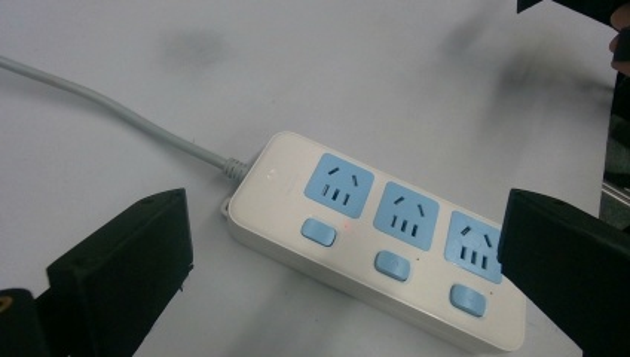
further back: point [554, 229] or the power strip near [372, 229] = power strip near [372, 229]
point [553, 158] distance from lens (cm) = 26.9
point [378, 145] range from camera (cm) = 24.5
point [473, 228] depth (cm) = 18.4
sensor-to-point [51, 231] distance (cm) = 17.5
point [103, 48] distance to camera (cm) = 25.5
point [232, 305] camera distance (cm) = 17.0
